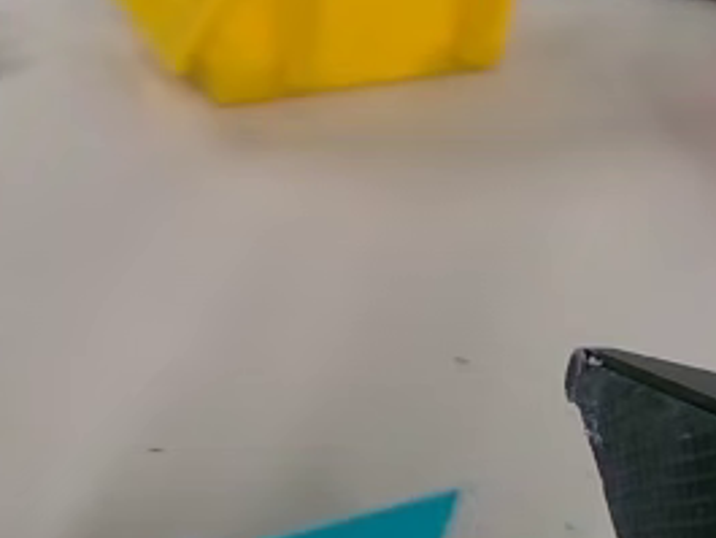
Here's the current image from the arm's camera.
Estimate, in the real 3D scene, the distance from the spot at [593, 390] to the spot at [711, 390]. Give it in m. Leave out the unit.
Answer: 0.018
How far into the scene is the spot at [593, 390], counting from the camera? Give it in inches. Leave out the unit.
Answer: 4.2
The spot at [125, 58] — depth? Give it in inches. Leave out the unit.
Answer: 19.7
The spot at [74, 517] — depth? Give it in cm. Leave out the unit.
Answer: 25.2
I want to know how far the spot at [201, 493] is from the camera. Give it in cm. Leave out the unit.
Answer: 26.5
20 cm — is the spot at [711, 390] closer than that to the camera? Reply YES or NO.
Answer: YES
